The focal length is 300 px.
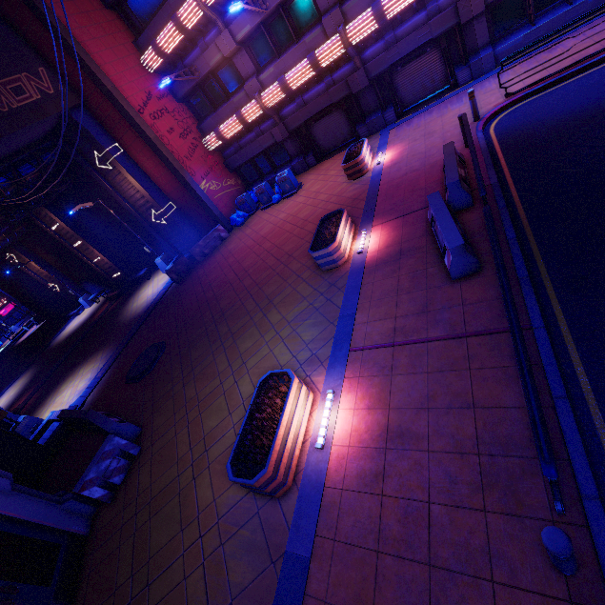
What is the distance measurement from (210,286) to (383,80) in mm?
13419

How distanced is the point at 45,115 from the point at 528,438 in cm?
2034

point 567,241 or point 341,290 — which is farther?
point 341,290

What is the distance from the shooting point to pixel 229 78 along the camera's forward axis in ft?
56.1

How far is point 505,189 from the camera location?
8.15 meters

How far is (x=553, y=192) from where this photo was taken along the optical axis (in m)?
7.16

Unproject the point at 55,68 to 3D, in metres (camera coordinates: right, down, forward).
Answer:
(-11.76, -11.17, 14.57)

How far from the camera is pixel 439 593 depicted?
3.68 m

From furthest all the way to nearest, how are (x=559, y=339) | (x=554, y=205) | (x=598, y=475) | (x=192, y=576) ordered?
(x=554, y=205), (x=192, y=576), (x=559, y=339), (x=598, y=475)

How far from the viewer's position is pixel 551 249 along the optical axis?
6.19 meters

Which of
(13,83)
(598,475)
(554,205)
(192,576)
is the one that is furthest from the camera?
(13,83)

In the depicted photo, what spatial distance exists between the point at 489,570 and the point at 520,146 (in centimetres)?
1043

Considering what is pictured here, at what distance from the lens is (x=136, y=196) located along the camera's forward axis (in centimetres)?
1829

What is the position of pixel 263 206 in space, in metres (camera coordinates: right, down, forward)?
(-2.39, -5.88, 18.65)

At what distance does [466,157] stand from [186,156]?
48.7ft

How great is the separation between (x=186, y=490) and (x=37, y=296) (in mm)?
38131

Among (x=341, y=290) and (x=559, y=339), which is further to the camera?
(x=341, y=290)

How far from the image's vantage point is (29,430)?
13698 millimetres

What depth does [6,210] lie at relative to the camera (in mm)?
15737

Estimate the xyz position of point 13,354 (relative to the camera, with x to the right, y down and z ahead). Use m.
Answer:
(-32.57, 5.92, 34.45)

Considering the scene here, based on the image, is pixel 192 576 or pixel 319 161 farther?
pixel 319 161

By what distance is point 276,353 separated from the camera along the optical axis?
8.49 meters

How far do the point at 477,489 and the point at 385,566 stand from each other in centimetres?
163
